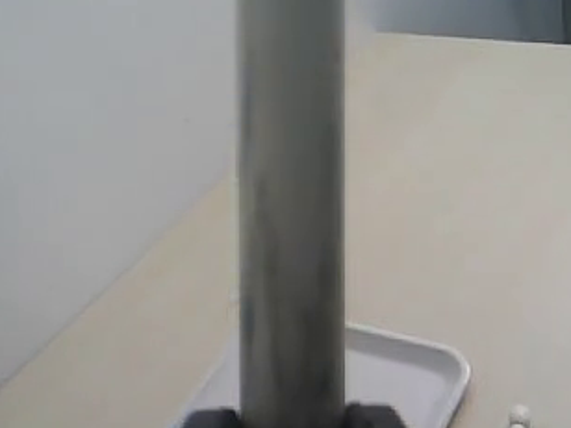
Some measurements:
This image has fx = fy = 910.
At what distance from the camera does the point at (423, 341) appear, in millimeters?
The depth is 678 mm.
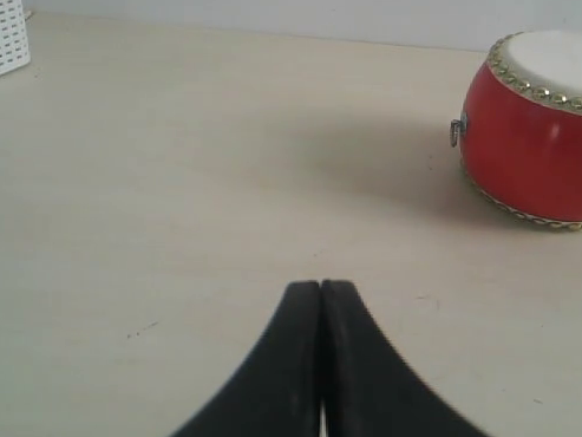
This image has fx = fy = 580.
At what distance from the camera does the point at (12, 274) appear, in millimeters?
The depth is 361 mm.
